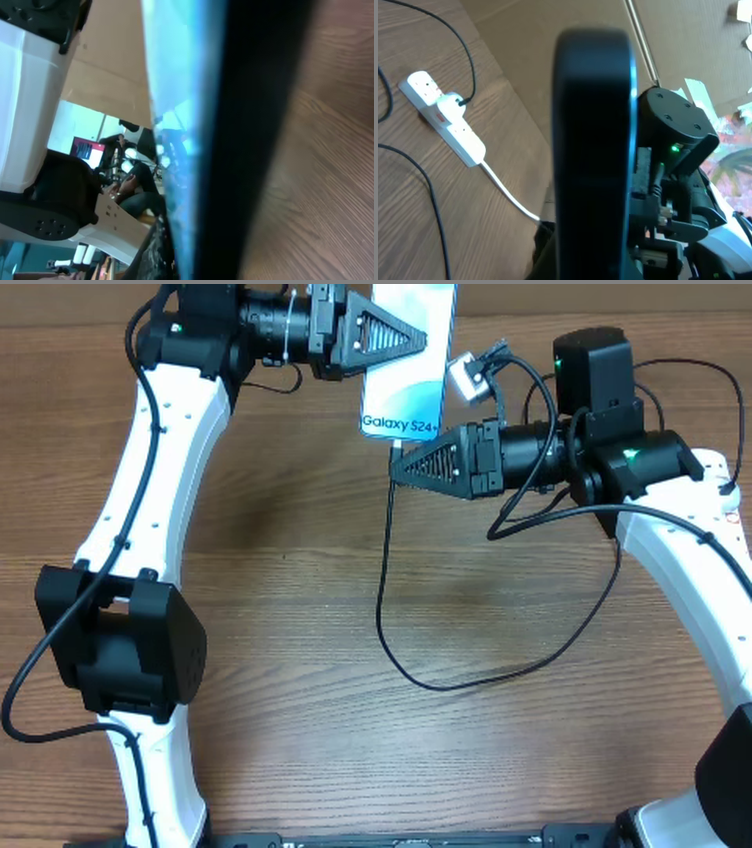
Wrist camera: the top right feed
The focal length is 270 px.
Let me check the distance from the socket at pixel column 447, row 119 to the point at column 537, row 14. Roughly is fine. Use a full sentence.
The straight-line distance between the socket at pixel column 447, row 119 and the point at column 537, row 14 is 45 centimetres.
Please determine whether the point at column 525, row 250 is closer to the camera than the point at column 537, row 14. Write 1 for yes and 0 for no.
1
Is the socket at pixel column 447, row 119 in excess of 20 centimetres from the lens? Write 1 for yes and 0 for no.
1
